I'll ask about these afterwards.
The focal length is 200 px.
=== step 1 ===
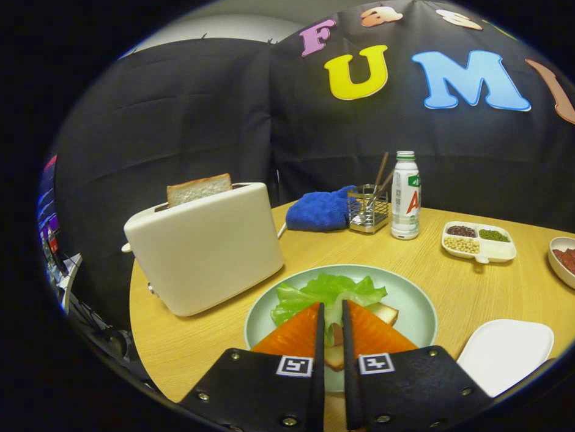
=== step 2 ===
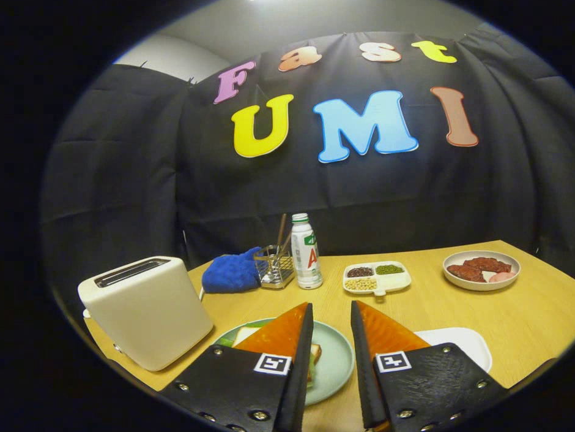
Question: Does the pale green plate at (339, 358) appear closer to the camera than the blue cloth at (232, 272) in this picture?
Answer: yes

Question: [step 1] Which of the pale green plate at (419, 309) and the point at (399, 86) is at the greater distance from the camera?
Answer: the point at (399, 86)

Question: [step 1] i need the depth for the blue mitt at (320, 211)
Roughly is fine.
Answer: about 48 cm

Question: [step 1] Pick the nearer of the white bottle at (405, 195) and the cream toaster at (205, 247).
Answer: the cream toaster

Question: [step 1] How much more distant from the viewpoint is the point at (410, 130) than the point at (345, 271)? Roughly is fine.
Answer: about 23 cm

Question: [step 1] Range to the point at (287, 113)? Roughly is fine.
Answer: about 92 cm

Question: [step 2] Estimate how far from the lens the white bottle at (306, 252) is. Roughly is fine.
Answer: about 45 cm

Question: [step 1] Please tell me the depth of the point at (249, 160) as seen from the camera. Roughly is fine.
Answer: about 106 cm

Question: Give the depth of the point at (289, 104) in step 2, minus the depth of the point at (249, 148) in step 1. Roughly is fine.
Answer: -33 cm

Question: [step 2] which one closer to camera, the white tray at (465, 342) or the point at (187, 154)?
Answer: the white tray at (465, 342)

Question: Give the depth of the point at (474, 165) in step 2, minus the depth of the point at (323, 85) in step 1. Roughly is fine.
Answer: -25 cm

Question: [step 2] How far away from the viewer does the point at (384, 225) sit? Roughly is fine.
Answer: about 61 cm

